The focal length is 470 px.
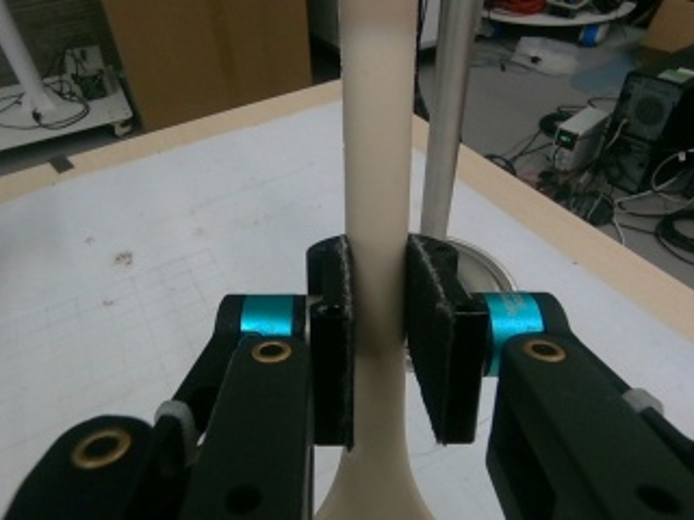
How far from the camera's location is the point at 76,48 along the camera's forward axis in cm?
215.7

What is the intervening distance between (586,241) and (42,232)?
53.3 centimetres

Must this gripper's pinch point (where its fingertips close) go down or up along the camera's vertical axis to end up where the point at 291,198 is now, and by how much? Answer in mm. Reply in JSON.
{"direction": "up", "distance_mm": 71}

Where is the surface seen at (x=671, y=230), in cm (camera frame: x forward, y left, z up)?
(142.6, -96.2, 8.7)

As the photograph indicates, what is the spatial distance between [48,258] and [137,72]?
157.2 cm

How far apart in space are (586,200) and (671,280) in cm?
122.0

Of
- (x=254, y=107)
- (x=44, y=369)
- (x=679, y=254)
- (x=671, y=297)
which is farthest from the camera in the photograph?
(x=679, y=254)

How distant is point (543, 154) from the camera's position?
5.871 ft

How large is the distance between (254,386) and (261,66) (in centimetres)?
205.7

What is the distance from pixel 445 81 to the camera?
262 millimetres

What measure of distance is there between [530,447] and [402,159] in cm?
5.7

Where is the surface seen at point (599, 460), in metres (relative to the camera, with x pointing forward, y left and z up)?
(0.049, -0.026, -0.021)

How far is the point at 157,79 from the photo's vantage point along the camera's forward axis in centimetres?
178.4

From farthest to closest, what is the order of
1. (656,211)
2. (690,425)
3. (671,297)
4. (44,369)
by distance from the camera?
(656,211) → (671,297) → (44,369) → (690,425)

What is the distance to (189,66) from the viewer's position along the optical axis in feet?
5.909

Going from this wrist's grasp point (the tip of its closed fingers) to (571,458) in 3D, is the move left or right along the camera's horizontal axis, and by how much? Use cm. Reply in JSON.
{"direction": "right", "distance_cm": 1.9}

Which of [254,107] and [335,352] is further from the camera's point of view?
[254,107]

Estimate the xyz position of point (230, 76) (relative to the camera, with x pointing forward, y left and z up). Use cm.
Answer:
(189.5, 47.2, 74.6)

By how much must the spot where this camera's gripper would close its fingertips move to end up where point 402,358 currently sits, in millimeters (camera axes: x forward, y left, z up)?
(7, -9, -19)

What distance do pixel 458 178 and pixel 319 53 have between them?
2166mm

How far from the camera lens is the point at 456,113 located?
27.3 centimetres

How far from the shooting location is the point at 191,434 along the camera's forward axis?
0.066 metres

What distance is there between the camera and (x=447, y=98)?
268 mm

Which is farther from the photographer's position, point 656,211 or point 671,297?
point 656,211

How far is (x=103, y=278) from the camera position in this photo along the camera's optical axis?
412 millimetres

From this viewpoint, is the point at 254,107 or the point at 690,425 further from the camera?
the point at 254,107

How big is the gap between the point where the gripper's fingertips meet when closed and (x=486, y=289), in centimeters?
28.4
